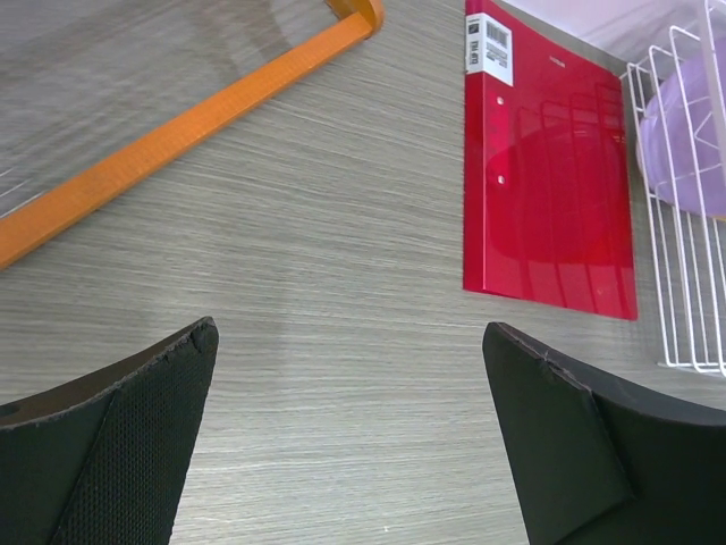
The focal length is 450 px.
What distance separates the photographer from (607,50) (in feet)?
1.830

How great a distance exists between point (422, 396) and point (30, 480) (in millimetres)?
317

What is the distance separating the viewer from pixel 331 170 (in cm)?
35.7

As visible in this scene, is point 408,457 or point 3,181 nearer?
point 3,181

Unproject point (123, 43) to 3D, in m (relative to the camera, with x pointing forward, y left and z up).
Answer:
(0.301, 0.165, 0.158)

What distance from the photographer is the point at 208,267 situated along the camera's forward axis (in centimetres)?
30.3

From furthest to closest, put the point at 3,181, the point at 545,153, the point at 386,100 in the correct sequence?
the point at 545,153 → the point at 386,100 → the point at 3,181

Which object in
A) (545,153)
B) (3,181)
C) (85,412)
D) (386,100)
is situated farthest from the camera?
(545,153)

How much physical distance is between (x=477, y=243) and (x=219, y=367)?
239 mm

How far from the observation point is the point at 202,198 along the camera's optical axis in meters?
0.309

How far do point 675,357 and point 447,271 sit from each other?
1.071ft

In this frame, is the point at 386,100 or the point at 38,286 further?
the point at 386,100

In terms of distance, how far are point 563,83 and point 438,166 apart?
0.218m

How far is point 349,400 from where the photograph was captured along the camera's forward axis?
330mm

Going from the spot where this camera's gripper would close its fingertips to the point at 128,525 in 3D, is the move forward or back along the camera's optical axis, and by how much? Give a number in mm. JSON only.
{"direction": "back", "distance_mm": 59}

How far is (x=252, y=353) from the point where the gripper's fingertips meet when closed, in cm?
17.6

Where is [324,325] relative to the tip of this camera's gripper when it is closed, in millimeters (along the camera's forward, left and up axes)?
(183, 26, -19)

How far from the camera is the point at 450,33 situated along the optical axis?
443 mm

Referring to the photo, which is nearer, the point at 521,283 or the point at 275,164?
the point at 275,164

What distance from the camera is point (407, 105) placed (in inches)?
15.86

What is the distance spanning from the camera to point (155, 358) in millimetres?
106

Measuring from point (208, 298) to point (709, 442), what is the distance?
0.286m

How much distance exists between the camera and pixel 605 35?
537 mm

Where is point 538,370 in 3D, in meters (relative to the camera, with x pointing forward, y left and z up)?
(0.106, -0.041, -0.023)

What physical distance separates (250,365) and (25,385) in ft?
0.414

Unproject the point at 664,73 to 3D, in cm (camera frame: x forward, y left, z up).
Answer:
(56.8, -38.7, 26.0)

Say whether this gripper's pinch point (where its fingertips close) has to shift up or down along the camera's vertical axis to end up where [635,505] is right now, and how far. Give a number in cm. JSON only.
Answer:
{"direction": "down", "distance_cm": 1.9}
